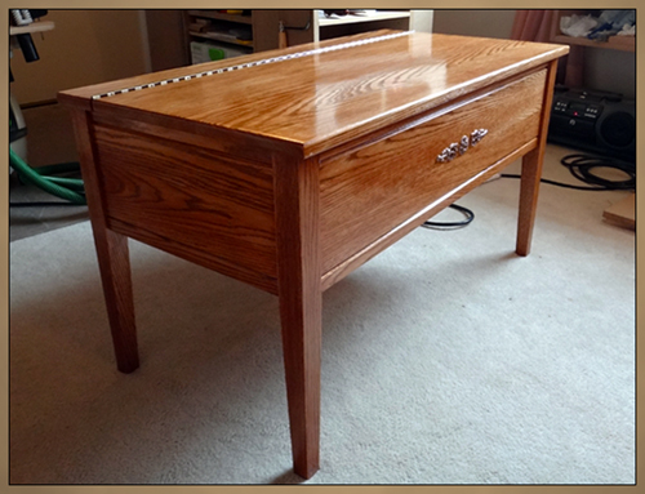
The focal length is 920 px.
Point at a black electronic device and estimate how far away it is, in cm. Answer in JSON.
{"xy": [594, 123], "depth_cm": 307.6}
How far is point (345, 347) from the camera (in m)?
2.08
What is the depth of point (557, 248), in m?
2.48
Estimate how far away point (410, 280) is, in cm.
232.2
